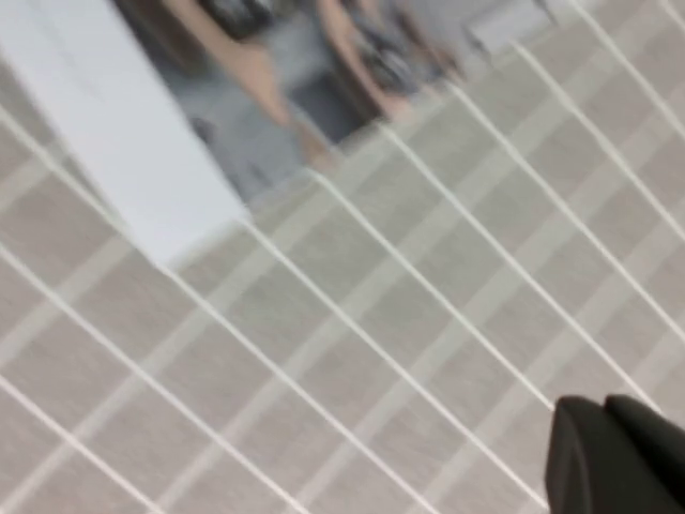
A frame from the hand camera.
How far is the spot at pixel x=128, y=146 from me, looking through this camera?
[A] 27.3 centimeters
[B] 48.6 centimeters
A

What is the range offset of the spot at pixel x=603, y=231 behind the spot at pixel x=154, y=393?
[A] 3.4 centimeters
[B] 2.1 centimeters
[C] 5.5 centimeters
C

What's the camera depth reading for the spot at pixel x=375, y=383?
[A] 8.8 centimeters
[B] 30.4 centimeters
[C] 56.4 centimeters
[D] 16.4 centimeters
B

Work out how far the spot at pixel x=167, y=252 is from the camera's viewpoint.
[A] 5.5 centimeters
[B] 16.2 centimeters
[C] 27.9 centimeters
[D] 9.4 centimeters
C

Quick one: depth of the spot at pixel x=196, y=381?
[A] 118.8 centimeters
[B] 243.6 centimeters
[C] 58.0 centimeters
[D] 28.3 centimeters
D

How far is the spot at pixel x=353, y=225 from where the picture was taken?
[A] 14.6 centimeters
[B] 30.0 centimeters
B

